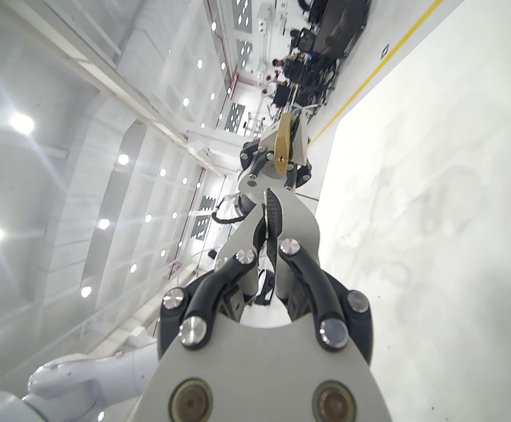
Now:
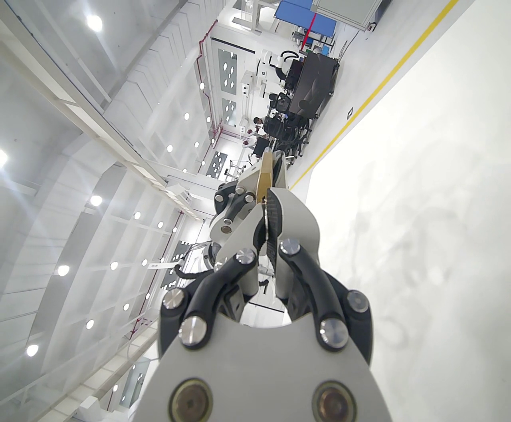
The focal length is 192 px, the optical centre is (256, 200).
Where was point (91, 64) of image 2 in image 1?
[97, 15]
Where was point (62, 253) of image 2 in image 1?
[100, 209]
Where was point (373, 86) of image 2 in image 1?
[415, 17]
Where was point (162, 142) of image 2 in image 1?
[177, 95]
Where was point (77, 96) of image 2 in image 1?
[88, 52]
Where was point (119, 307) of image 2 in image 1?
[157, 254]
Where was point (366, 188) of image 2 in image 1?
[393, 141]
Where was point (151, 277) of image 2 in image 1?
[181, 228]
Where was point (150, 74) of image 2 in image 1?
[158, 17]
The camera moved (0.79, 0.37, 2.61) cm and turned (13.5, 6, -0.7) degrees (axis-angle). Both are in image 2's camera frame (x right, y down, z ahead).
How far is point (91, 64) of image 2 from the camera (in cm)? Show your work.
Same point in image 1: (97, 15)
Lens distortion: too large to triangulate
Estimated depth ~ 305.0 cm
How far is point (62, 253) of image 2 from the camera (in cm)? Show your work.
Same point in image 1: (100, 209)
Lens distortion: too large to triangulate
Estimated depth ~ 305.4 cm
